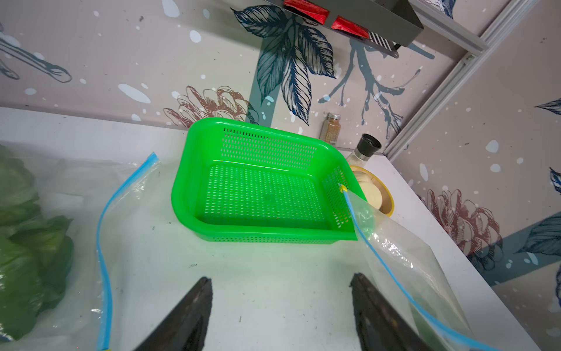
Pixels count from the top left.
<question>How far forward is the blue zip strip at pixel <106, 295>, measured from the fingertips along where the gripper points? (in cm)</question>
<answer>About 9.1 cm.</answer>
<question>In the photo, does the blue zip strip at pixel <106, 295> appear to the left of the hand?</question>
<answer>Yes.</answer>
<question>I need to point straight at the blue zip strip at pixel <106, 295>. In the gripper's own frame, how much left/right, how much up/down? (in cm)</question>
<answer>Left 21.5 cm, then down 15.1 cm.</answer>
